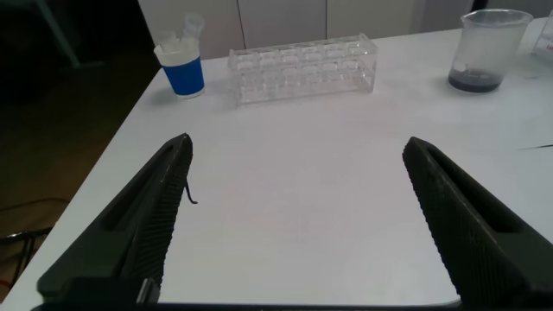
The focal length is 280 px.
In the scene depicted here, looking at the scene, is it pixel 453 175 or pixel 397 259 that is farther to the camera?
pixel 397 259

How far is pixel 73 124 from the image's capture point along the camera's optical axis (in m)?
2.087

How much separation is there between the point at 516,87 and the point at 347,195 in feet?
1.177

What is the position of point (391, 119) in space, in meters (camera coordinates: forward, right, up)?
(0.408, 0.176, 0.052)

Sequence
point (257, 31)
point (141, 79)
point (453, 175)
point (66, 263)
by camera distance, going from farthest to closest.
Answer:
point (141, 79), point (257, 31), point (453, 175), point (66, 263)

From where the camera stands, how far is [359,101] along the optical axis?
17.86 inches

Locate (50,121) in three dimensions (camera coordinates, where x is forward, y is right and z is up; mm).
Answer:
(2183, -1745, 265)

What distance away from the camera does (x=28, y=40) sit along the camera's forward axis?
9.097ft

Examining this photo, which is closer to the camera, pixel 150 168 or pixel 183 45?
pixel 150 168

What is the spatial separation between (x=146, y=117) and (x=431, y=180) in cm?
48.7

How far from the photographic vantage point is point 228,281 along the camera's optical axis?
25.4 centimetres

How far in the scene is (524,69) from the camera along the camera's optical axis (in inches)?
18.66

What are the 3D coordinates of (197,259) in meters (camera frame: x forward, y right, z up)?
(0.273, -0.073, -0.103)

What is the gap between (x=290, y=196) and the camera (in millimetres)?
320

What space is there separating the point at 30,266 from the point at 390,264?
1.174 ft

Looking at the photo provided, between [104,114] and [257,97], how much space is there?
6.952 feet

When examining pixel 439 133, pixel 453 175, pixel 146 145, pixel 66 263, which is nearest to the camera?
pixel 66 263

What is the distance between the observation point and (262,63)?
471 millimetres

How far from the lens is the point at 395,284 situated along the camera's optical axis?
0.770ft

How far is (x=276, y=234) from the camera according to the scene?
284mm

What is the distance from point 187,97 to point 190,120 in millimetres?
82

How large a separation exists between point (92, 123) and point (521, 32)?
2379 millimetres

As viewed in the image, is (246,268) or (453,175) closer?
(453,175)
